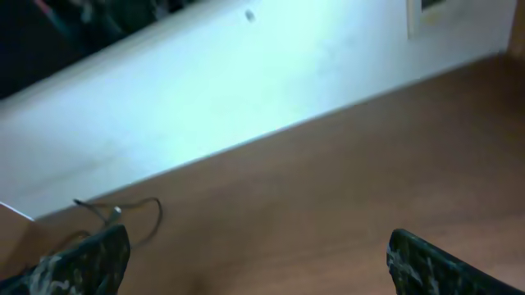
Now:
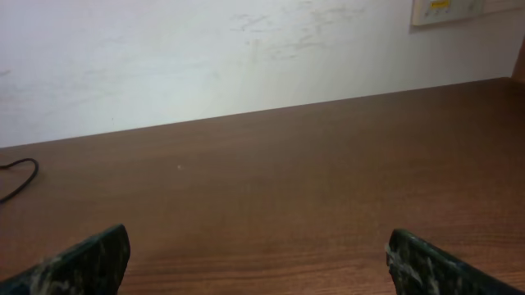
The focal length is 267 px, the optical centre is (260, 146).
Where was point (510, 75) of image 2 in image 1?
[507, 48]
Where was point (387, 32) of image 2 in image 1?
[390, 45]
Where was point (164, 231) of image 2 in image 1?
[266, 240]
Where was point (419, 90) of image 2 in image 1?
[425, 79]
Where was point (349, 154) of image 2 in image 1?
[372, 161]
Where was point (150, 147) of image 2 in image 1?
[226, 174]
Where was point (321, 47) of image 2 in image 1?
[337, 69]
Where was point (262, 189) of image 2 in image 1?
[317, 200]
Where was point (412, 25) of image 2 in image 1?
[409, 33]
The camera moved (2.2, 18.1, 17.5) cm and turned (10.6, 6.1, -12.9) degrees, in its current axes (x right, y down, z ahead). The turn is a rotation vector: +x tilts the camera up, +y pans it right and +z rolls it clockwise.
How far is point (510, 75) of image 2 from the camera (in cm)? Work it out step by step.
Match in image 1: (507, 48)
Lens distortion: small
With the camera's turn undone = (507, 48) rotated by (-10.6, -6.1, 12.9) degrees = (461, 154)
Shift in y = 154 − 75 = 79 px
Pixels from centre = 154 − 146 = 8 px
Depth = (focal length × move down − pixels from centre × move ahead) ÷ shift = (267 × 18.1 − 8 × 17.5) ÷ 79 = (4832.7 − 140) ÷ 79 = 4692.7 ÷ 79 = 59.4 cm
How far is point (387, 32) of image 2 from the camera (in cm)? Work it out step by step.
Match in image 1: (390, 45)
Lens distortion: small
With the camera's turn undone = (390, 45) rotated by (-10.6, -6.1, 12.9) degrees = (364, 127)
Shift in y = 127 − 32 = 95 px
Pixels from centre = 127 − 146 = -19 px
Depth = (focal length × move down − pixels from centre × move ahead) ÷ shift = (267 × 18.1 − (-19) × 17.5) ÷ 95 = (4832.7 − (-332.5)) ÷ 95 = 5165.2 ÷ 95 = 54.4 cm
